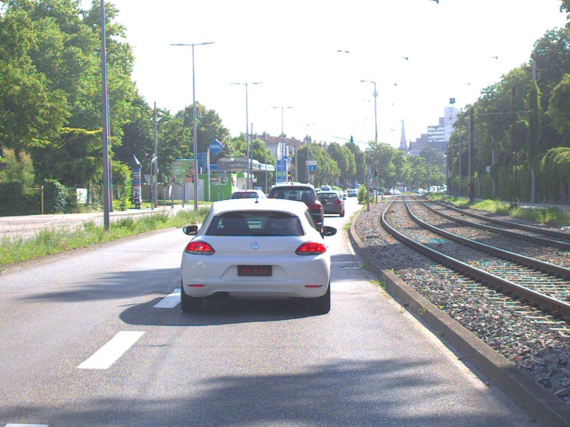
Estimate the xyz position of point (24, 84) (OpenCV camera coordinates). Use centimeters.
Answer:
(-1339, -659, 7360)

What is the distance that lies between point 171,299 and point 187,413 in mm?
8910

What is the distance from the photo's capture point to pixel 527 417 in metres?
9.06

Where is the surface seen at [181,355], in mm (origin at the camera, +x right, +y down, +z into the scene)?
(-888, 1218, 12313)

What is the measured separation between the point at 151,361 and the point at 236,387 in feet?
5.50

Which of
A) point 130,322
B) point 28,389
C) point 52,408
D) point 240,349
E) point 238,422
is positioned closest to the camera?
point 238,422

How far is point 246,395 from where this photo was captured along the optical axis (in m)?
9.94

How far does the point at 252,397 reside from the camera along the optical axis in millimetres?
9888

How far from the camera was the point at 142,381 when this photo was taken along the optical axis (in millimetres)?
10626

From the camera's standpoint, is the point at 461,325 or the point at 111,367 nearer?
the point at 111,367

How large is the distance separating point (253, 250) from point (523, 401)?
265 inches

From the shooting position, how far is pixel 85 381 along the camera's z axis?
35.0 feet

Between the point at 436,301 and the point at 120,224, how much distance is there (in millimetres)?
27438

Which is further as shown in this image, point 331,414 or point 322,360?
point 322,360

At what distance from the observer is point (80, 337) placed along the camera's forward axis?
13.6 meters

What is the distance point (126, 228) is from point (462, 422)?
32160 millimetres

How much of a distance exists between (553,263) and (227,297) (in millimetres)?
9279

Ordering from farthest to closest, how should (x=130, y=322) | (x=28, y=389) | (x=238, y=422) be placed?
1. (x=130, y=322)
2. (x=28, y=389)
3. (x=238, y=422)

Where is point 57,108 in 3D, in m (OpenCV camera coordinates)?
(-12.32, -5.67, 77.64)

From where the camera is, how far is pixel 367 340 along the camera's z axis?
1359 centimetres

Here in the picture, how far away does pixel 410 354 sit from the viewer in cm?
1239

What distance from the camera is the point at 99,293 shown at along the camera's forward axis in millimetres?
19022

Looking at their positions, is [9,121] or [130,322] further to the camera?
[9,121]
